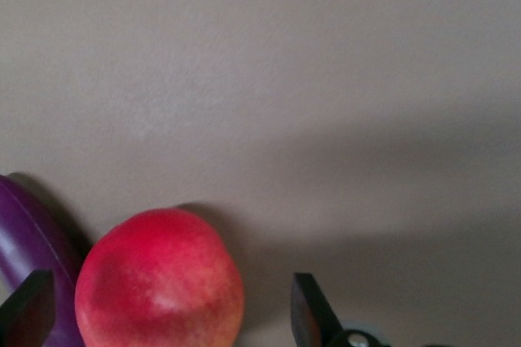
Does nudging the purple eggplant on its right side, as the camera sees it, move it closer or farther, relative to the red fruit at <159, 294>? Farther.
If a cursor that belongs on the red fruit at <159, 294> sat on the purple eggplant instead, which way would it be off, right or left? Left.
